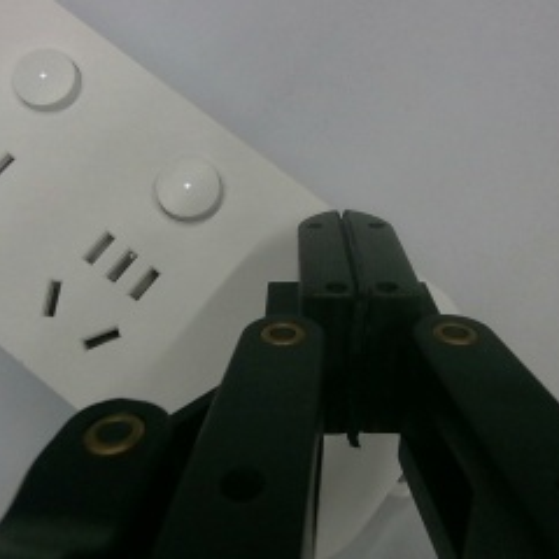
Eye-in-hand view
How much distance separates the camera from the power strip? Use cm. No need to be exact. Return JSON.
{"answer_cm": 11}
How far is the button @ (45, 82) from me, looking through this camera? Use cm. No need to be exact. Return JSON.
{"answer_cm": 12}
